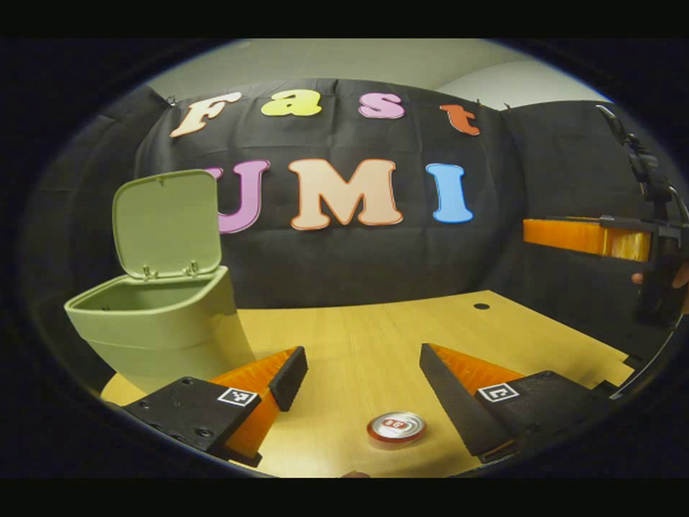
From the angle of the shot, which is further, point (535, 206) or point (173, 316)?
point (535, 206)

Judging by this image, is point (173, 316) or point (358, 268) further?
point (358, 268)

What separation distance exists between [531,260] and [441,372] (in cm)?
92.5

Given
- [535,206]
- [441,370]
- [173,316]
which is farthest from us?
[535,206]

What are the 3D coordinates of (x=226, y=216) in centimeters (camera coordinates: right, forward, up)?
(-39.5, 67.0, 15.8)

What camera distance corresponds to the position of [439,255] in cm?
75.9

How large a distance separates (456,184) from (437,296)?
482mm

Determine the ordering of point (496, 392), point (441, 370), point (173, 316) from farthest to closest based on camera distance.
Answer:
point (173, 316) → point (441, 370) → point (496, 392)

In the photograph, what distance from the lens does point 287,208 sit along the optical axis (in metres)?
0.679

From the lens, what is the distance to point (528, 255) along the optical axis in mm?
712

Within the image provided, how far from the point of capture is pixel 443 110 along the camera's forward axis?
0.696m

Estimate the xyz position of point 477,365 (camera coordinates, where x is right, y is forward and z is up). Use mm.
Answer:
(72, 96, -68)

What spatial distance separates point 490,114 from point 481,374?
114.3cm

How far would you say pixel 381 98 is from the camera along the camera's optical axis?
27.34 inches

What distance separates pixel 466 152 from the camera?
0.712 meters

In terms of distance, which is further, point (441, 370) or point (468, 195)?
point (468, 195)

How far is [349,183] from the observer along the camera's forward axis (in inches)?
26.87

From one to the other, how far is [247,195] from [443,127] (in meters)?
0.792

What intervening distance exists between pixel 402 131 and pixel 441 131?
164mm

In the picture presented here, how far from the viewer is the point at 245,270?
2.410 feet

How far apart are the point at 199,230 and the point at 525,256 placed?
107.6 centimetres

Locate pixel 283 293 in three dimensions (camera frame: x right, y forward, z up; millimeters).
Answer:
(-216, 772, -139)

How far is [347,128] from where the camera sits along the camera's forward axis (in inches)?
26.89
